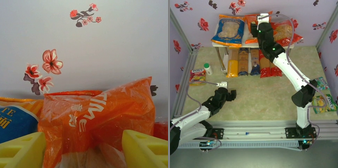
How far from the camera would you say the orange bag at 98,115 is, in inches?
It's about 5.3 in away.
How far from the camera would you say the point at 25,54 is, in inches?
It's about 14.1 in away.
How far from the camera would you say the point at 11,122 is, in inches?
It's about 7.6 in away.
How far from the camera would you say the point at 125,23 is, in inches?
It's about 11.9 in away.
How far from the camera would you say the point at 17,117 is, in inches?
It's about 8.0 in away.
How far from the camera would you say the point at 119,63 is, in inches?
It's about 13.6 in away.
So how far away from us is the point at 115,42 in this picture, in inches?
Somewhere near 12.7 in.
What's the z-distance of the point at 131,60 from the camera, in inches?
Close to 13.3 in.
